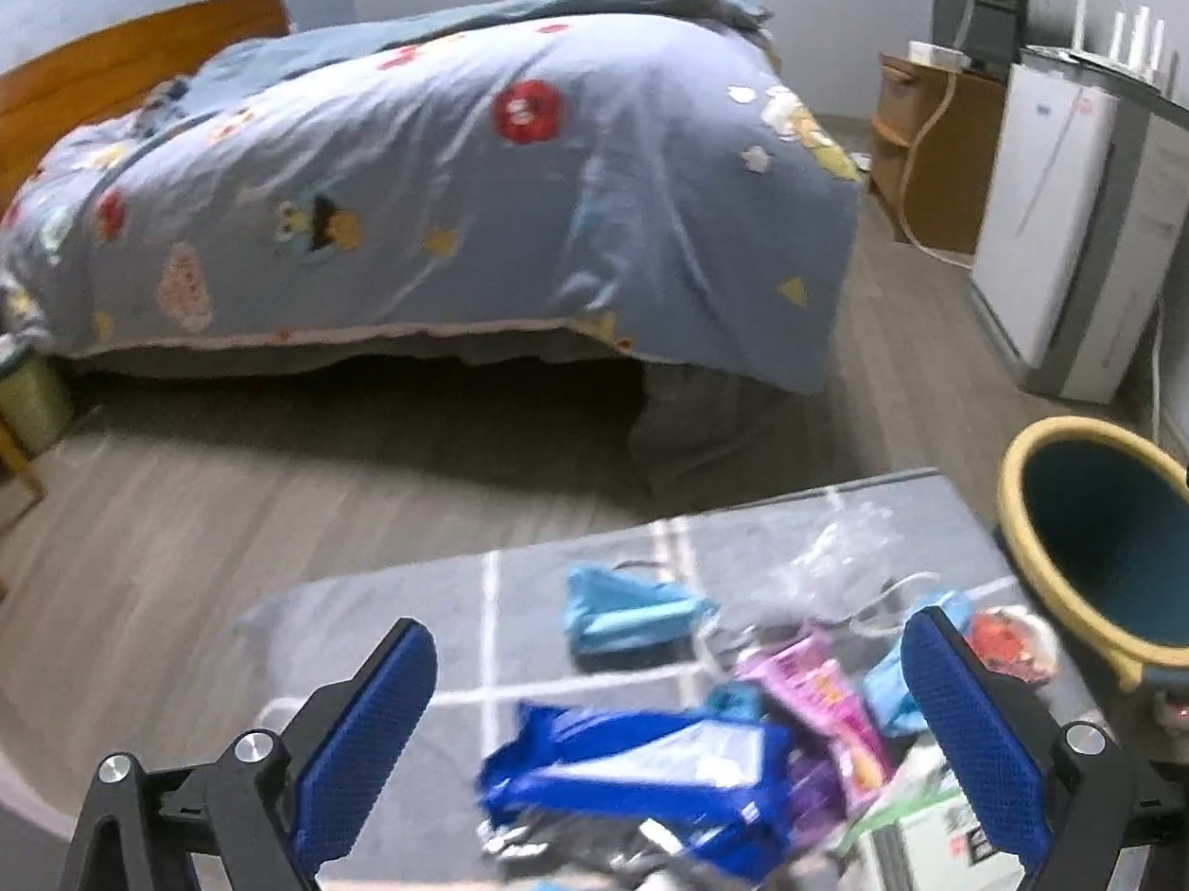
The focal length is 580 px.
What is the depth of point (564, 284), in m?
0.59
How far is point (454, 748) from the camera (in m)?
0.28
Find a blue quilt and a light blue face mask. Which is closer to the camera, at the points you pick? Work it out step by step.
Blue quilt: pixel (594, 160), depth ≈ 52.5 cm
Light blue face mask: pixel (615, 612), depth ≈ 32.1 cm
Comparison: 32.1 < 52.5
Answer: light blue face mask
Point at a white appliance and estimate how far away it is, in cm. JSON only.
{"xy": [1093, 177], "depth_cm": 63.6}
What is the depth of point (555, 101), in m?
0.51
